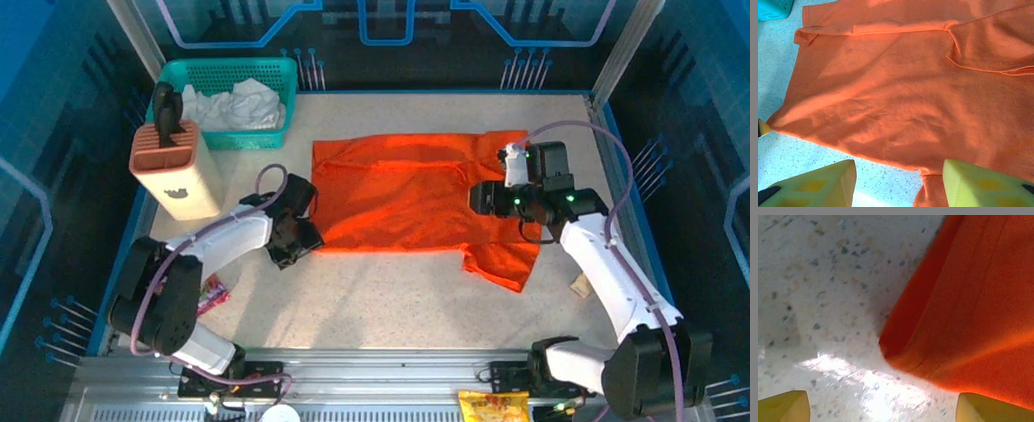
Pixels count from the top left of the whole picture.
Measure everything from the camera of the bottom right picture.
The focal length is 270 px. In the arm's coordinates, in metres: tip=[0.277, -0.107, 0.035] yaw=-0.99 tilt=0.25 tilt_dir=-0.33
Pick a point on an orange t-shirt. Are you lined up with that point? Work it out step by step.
Orange t-shirt: at (1001, 281)
Where the gripper would land: (870, 368)
Offset right in the picture ≈ 0.054 m
Offset up in the picture ≈ 0.037 m
Picture right, in the arm's axes = (cos(yaw), sin(yaw)) = (cos(-0.99), sin(-0.99)) = (0.549, -0.836)
Picture up, in the arm's axes = (-sin(yaw), cos(yaw)) = (0.836, 0.549)
Move = offset right × picture right + offset up × picture up = 0.054 × (0.549, -0.836) + 0.037 × (0.836, 0.549) = (0.061, -0.025) m
Target = tip + move = (0.277, -0.107) + (0.061, -0.025) = (0.338, -0.132) m
Distance to move = √(0.061² + (-0.025)²) = 0.066 m
Lined up (within 0.02 m)? 0.066 ≥ 0.02, so no
